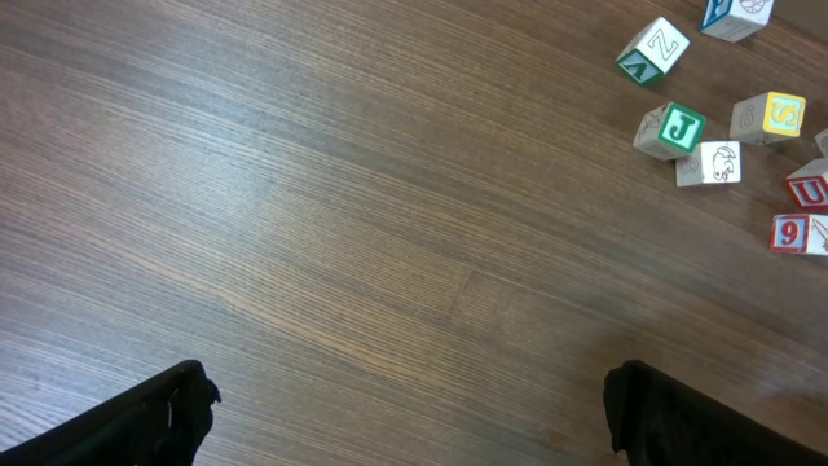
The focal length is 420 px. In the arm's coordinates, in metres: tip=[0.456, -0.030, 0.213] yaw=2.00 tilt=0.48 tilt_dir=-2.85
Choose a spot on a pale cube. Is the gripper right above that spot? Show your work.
Pale cube: pixel (660, 44)
Going straight down, the gripper lands at: (392, 283)
Gap right in the picture ≈ 0.194 m
Gap up in the picture ≈ 0.177 m
Picture right, in the arm's axes = (cos(yaw), sin(yaw)) = (cos(2.00), sin(2.00)) = (-0.416, 0.909)
Picture up, in the arm's axes = (-sin(yaw), cos(yaw)) = (-0.909, -0.416)
Move = gap right · picture right + gap up · picture up = 0.194 · (-0.416, 0.909) + 0.177 · (-0.909, -0.416) = (-0.242, 0.103) m
New position = tip + move = (0.456, -0.030) + (-0.242, 0.103) = (0.214, 0.073) m
Distance to move = √((-0.242)² + 0.103²) = 0.263 m
Lined up (within 0.02 m)? 0.263 ≥ 0.02, so no
